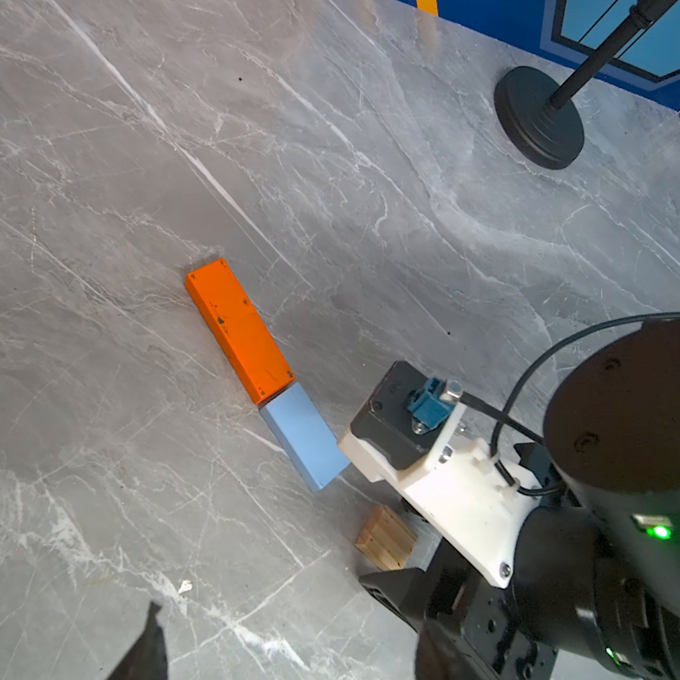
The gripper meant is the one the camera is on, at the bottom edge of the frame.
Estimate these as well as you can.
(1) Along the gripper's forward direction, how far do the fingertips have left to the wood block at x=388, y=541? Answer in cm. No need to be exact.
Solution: 15 centimeters or so.
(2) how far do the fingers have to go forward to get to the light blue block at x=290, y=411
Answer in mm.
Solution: Approx. 188 millimeters.
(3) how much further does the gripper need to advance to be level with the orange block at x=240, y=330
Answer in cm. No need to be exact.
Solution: About 21 centimeters.
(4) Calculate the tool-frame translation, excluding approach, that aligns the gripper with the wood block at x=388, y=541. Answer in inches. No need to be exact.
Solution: It's 2 inches right and 5 inches down.
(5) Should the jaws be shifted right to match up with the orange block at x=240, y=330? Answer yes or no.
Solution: No
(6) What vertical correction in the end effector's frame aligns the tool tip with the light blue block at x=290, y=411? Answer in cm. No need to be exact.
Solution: It's 5 centimeters down.
